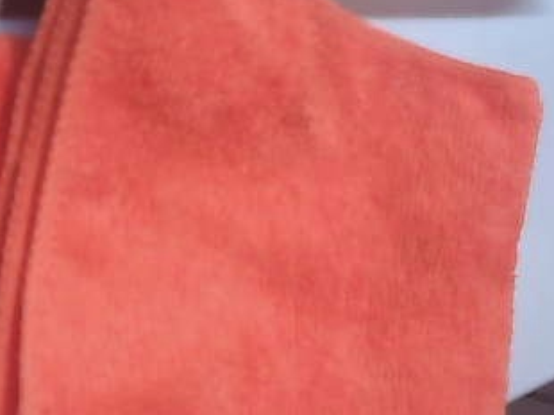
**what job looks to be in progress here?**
Probably handling or folding cloth, though one frame doesn't show which.

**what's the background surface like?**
plain, pale, whitish

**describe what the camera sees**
A piece of soft, orange-red fabric fills most of the view, with layered or folded edges down the left side. Behind it is a plain pale surface, with a darker patch in the bottom right corner. The image is fairly blurry, and no gripper fingers are clearly visible.

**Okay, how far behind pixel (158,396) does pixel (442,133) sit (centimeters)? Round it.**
7cm

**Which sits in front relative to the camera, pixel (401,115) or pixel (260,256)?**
Pixel (260,256)

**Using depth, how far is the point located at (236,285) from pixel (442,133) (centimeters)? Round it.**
8cm

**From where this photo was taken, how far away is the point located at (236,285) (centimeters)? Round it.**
19cm

